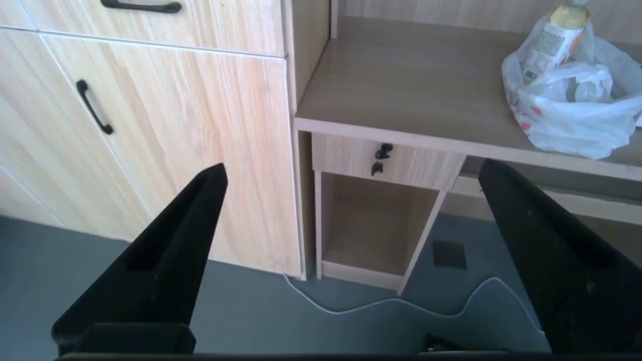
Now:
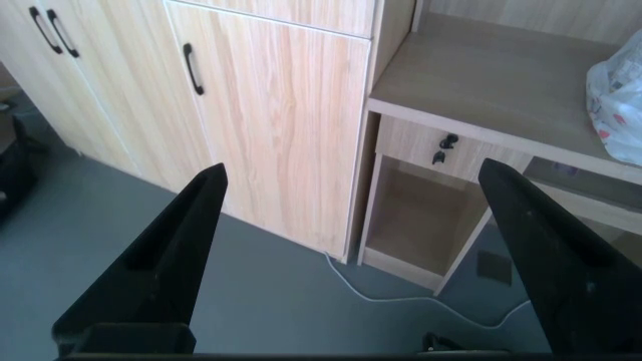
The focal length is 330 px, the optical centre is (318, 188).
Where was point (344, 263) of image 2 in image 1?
[304, 280]
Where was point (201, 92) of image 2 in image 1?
[110, 131]
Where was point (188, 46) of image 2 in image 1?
[82, 83]
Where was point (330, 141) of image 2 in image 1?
[264, 165]
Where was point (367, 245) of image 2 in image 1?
[324, 259]
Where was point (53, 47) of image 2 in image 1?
out of view
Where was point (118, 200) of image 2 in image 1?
[39, 257]
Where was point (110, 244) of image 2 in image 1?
[35, 311]
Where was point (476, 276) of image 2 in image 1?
[434, 267]
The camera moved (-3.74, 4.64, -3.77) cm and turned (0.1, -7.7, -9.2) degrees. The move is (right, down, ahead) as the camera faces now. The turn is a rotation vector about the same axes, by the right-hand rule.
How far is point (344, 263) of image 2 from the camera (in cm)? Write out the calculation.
Match in image 1: (304, 280)
Lens distortion: small
Without the rotation = (304, 280) rotated by (-0.1, 7.7, 9.2) degrees = (334, 281)
Disparity in y = 281 − 263 = 18 px
Pixels from centre = 281 − 188 = 93 px
Depth = (focal length × move down − pixels from centre × move ahead) / disparity = (330 × 4.64 − 93 × (-3.77)) / 18 = (1531.2 − (-350.61)) / 18 = 1881.81 / 18 = 104.5 cm
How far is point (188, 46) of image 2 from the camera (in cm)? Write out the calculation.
Match in image 1: (82, 83)
Lens distortion: small
Without the rotation = (82, 83) rotated by (-0.1, 7.7, 9.2) degrees = (161, 61)
Disparity in x = 161 − 188 = -27 px
Pixels from centre = 161 − 318 = -157 px
Depth = (focal length × move right − pixels from centre × move ahead) / disparity = (330 × (-3.74) − (-157) × (-3.77)) / (-27) = (-1234.2 − 591.89) / (-27) = -1826.09 / (-27) = 67.6 cm
